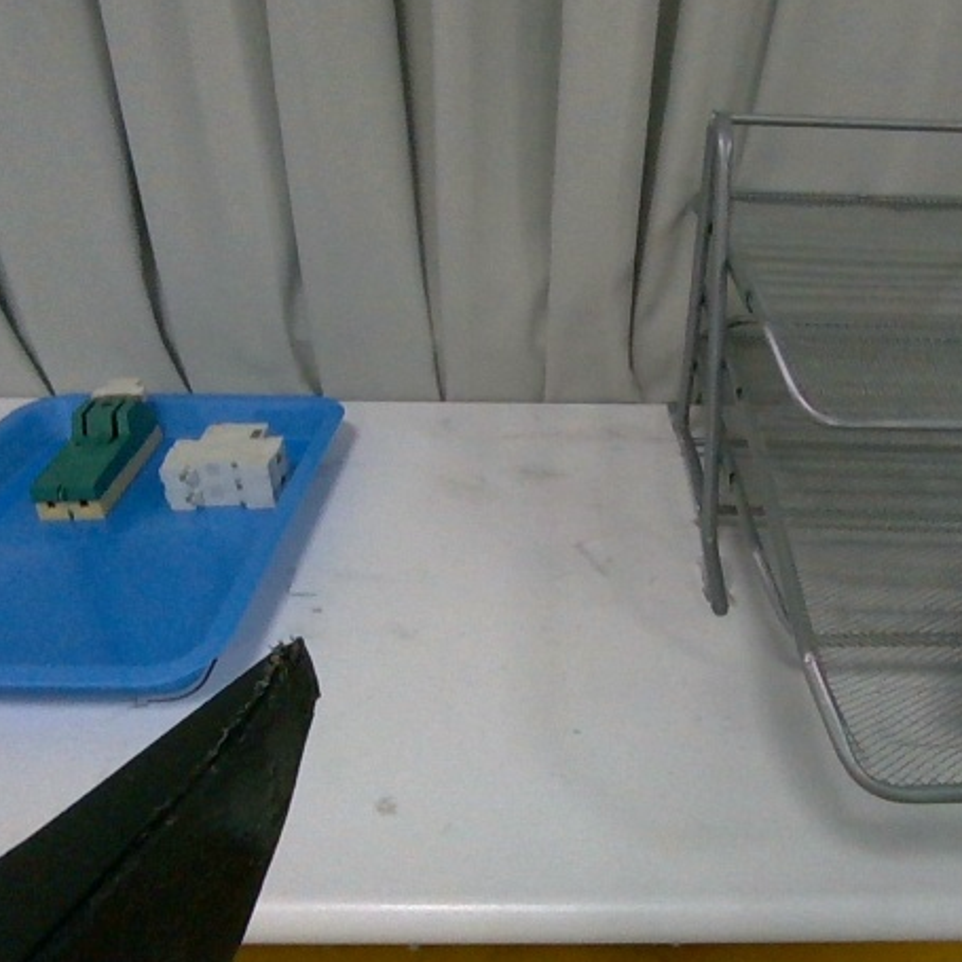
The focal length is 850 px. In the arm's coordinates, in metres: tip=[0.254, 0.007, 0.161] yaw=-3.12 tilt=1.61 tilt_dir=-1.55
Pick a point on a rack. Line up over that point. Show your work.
Rack: at (851, 428)
Where the gripper would land: below the picture
Offset right in the picture ~ 0.125 m
Offset up in the picture ~ 0.270 m
Picture right, in the arm's axes = (cos(yaw), sin(yaw)) = (cos(-3.12), sin(-3.12)) = (-1.000, -0.022)
Picture up, in the arm's axes = (-sin(yaw), cos(yaw)) = (0.022, -1.000)
Move = offset right * picture right + offset up * picture up = 0.125 * (-1.000, -0.022) + 0.270 * (0.022, -1.000) = (-0.119, -0.273) m
Goal = tip + move = (0.254, 0.007) + (-0.119, -0.273) = (0.135, -0.266) m
Length of the move = sqrt((-0.119)**2 + (-0.273)**2) = 0.298 m
Lined up before moving (within 0.02 m)? 0.298 >= 0.02, so no
